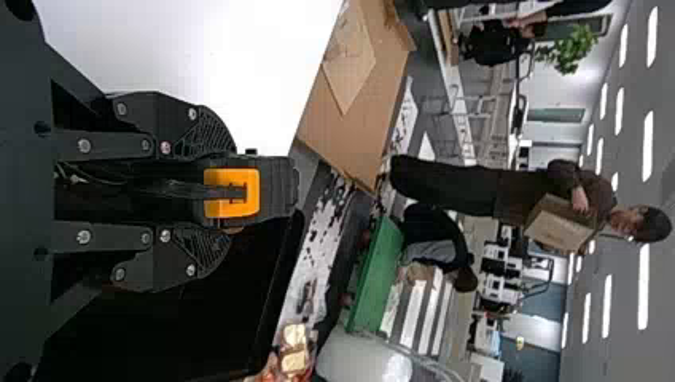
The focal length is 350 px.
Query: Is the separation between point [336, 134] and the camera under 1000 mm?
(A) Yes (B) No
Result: B
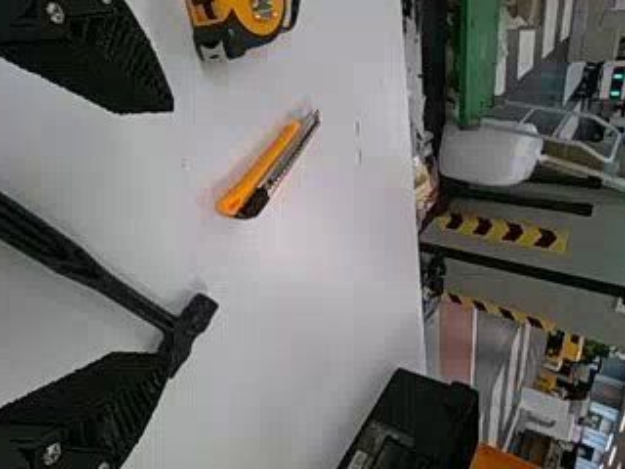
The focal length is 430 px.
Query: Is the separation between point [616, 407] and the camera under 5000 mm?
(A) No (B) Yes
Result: A
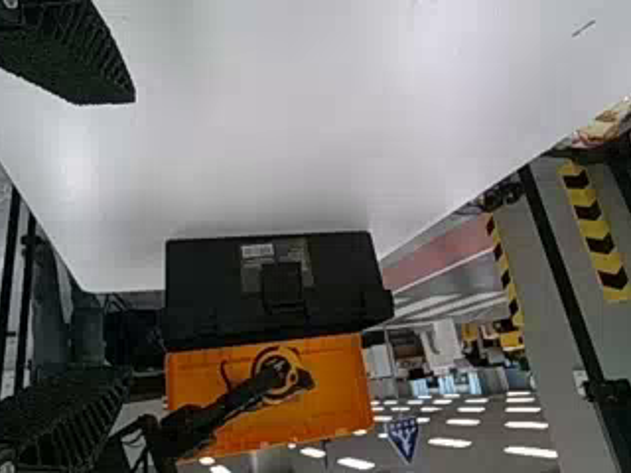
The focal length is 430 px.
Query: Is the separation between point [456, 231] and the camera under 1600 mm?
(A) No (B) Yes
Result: A
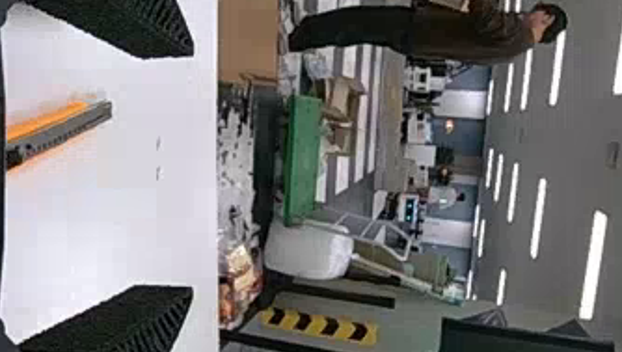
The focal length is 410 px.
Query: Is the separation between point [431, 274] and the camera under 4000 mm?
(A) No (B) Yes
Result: B
